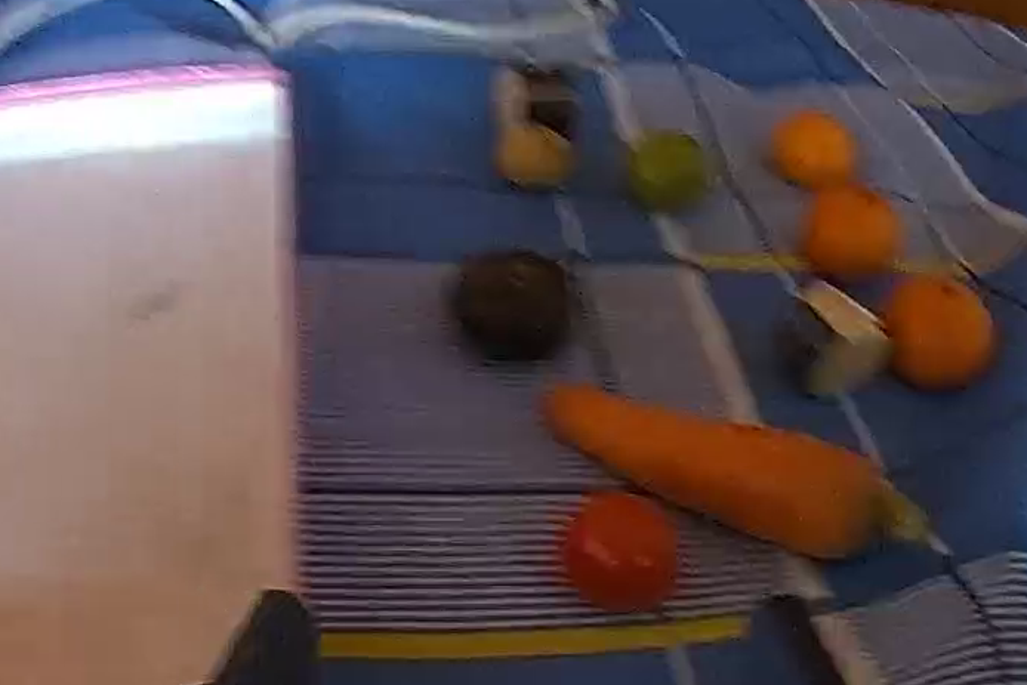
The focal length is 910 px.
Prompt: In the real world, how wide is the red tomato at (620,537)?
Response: about 2.7 cm

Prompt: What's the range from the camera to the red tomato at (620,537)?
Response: about 20.6 cm

